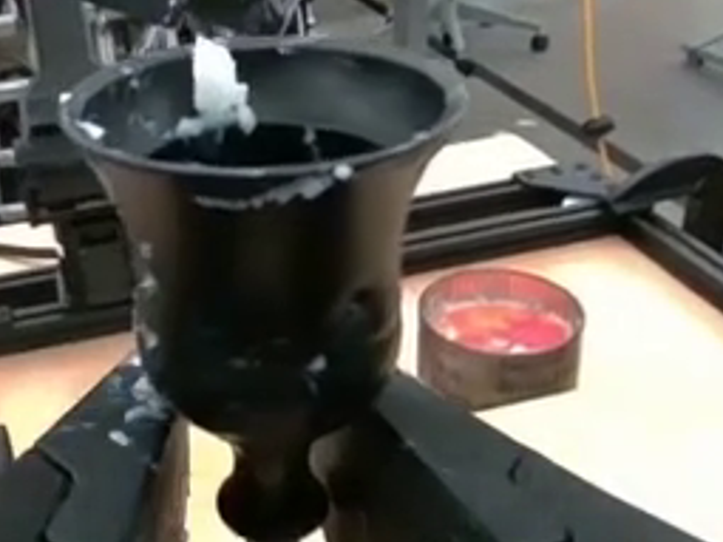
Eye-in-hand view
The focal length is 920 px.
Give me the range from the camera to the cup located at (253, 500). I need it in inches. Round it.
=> ~4 inches
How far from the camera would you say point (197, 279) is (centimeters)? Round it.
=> ~8 centimeters
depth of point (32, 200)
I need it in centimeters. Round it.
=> ~54 centimeters
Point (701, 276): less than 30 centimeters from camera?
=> no
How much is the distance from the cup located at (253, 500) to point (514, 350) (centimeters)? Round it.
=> ~36 centimeters
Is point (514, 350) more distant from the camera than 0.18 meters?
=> yes
